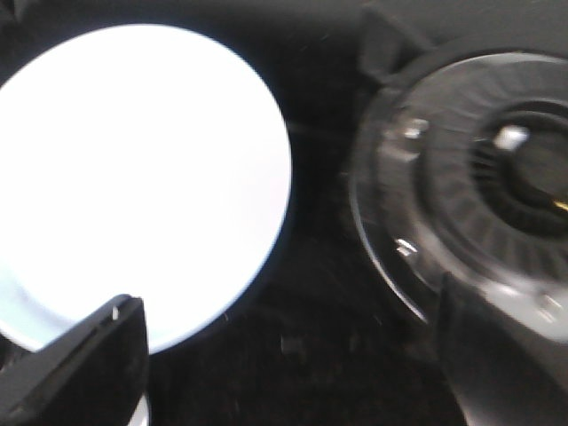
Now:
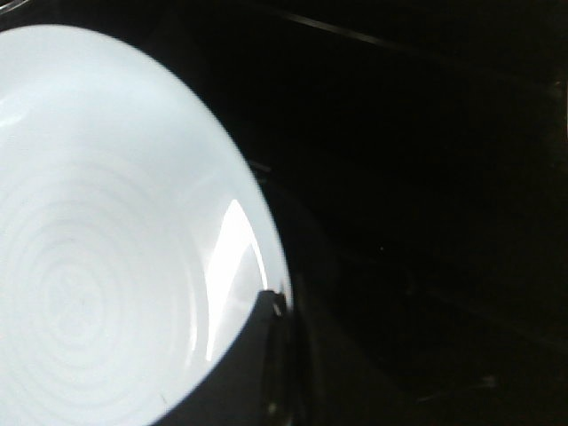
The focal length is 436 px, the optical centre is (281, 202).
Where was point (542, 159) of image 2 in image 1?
[342, 233]
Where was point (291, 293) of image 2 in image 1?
on the gripper
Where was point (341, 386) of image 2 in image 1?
on the gripper
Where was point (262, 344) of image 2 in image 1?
on the gripper
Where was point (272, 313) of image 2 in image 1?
on the gripper
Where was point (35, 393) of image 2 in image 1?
out of view
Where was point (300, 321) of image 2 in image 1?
on the gripper
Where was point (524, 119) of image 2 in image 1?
[327, 202]
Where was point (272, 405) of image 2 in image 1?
on the gripper
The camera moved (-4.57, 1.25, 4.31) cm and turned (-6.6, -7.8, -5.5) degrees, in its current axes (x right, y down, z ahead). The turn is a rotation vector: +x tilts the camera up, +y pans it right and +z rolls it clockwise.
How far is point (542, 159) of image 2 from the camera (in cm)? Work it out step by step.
Same point in image 1: (342, 233)
Lens distortion: small
Corrected for the turn = (342, 233) rotated by (6.6, 7.8, 5.5) degrees = (403, 192)
Shift in x = 403 - 542 = -139 px
Pixels from centre = 403 - 281 = 122 px
Depth = (focal length * move right - pixels from centre * move ahead) / shift = (436 * (-4.57) - 122 * 4.31) / (-139) = (-1992.52 - 525.82) / (-139) = -2518.34 / (-139) = 18.1 cm
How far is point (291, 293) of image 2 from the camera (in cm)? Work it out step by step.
Same point in image 1: it moves with the camera, so can't triangulate
Depth ~ 10.8 cm
